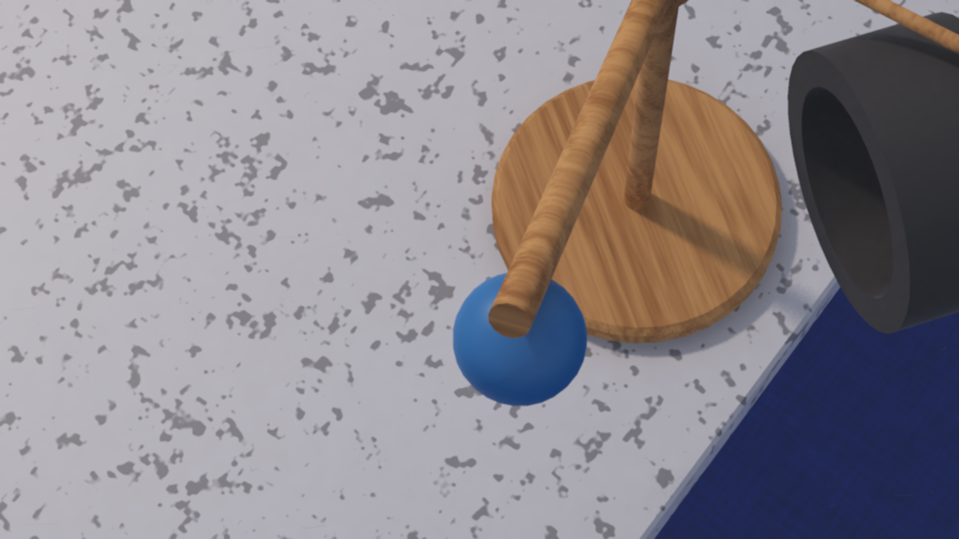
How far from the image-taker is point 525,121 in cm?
88.2

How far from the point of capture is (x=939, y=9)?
0.916m

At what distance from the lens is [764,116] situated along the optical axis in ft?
2.934

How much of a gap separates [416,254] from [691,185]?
12.8cm

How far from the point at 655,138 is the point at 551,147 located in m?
0.085

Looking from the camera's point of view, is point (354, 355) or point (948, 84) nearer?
point (948, 84)

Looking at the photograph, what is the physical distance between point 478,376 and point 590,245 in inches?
12.12

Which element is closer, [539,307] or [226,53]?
[539,307]

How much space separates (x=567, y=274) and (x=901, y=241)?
25.2 cm

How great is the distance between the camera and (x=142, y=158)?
89.1cm

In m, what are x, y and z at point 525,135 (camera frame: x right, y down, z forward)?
(0.021, -0.062, 0.877)

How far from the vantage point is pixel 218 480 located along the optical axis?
826mm

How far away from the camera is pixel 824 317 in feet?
4.990

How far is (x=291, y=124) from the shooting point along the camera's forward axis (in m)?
0.897

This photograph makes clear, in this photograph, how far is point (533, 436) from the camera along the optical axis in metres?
0.832

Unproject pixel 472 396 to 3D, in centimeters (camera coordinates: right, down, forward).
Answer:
(-0.3, 5.6, 84.0)

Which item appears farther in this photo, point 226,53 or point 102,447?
point 226,53

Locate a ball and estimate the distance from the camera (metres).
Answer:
[524, 357], 0.545 metres
